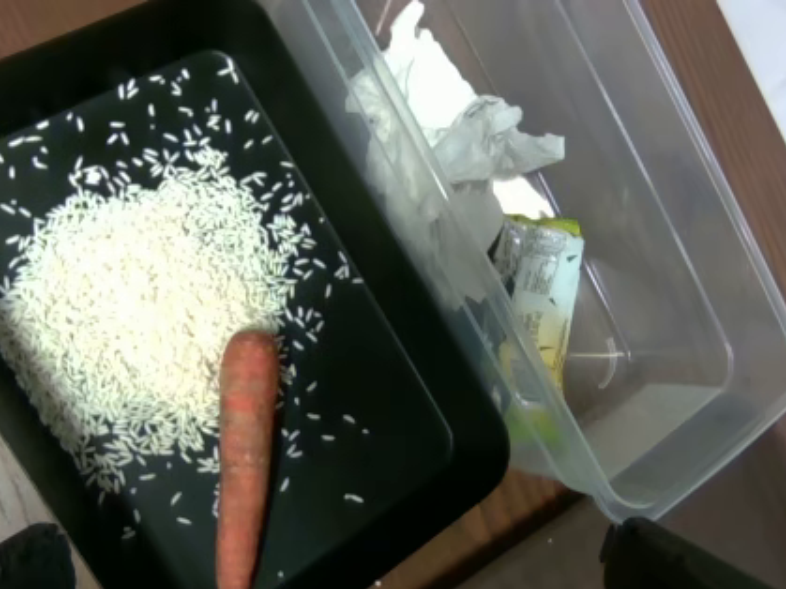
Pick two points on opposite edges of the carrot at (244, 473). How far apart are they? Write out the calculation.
Real size ≈ 2.1 cm
Opposite edges: (222, 473), (268, 474)
Apparent size = sqrt((268 - 222)^2 + (474 - 473)^2) = 46 px
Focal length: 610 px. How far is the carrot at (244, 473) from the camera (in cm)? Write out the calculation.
Distance = focal length * real size / apparent size = 610 * 2.1 / 46 = 27.8 cm
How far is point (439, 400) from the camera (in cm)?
32.3
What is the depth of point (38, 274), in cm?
27.6
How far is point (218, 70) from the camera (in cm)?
30.7
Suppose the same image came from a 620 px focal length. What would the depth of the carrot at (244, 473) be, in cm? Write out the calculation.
Distance = focal length * real size / apparent size = 620 * 2.1 / 46 = 28.3 cm
